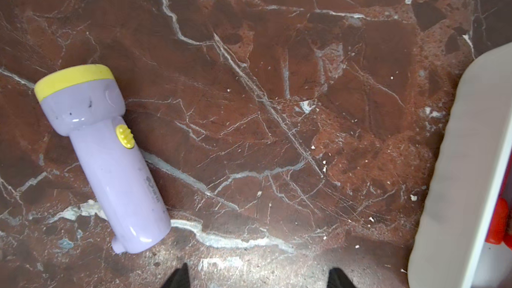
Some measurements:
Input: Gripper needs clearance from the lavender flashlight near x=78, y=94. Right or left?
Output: right
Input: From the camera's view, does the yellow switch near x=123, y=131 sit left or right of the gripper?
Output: left
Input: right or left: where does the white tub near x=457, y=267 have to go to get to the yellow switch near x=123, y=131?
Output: left
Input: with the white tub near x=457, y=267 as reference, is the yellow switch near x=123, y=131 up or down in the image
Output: up
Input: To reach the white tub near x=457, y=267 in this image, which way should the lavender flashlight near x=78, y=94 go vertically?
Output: down
